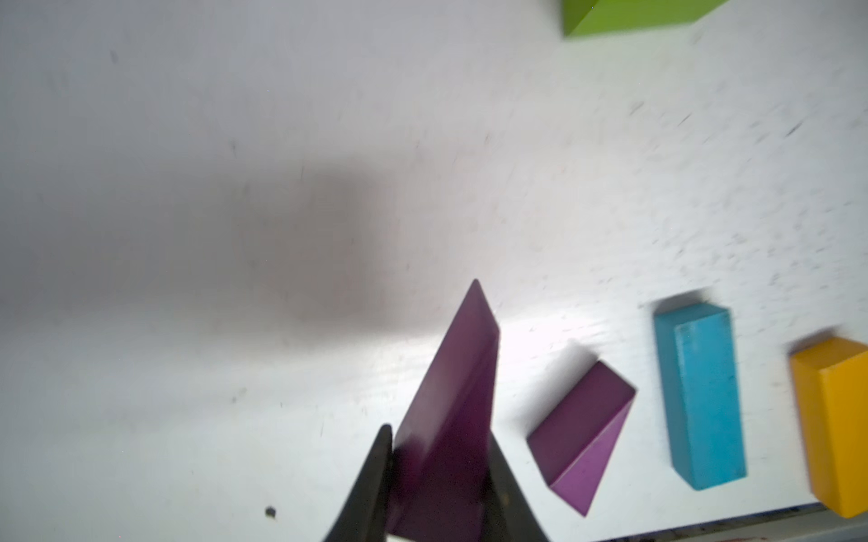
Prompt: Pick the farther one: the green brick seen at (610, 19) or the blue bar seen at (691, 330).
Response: The blue bar

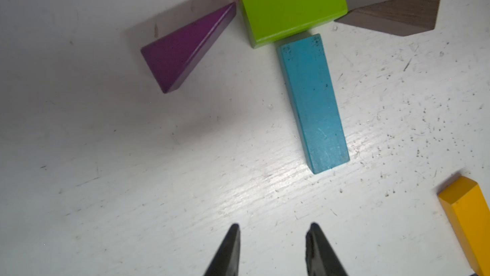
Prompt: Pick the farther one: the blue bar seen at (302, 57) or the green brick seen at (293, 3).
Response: The blue bar

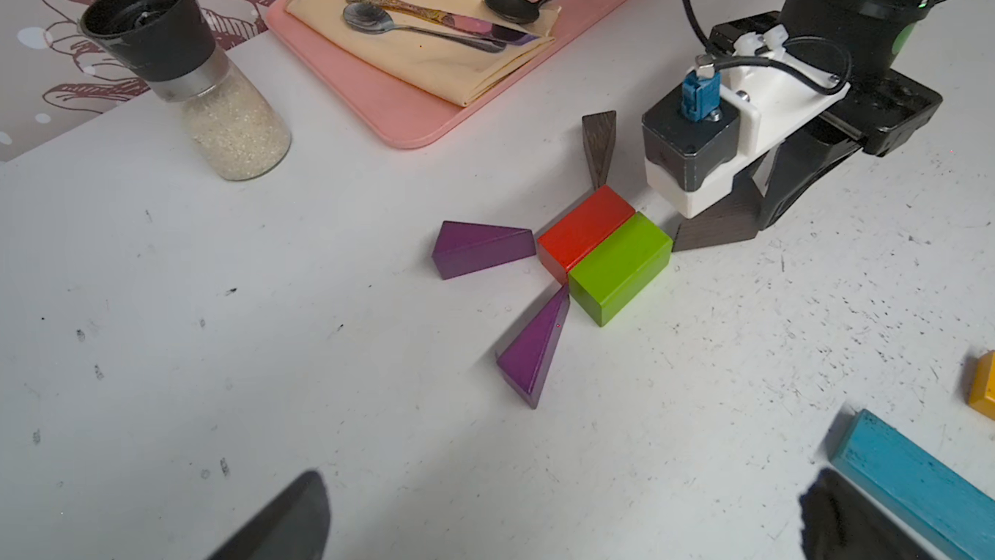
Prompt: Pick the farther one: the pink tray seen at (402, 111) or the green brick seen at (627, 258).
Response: The pink tray

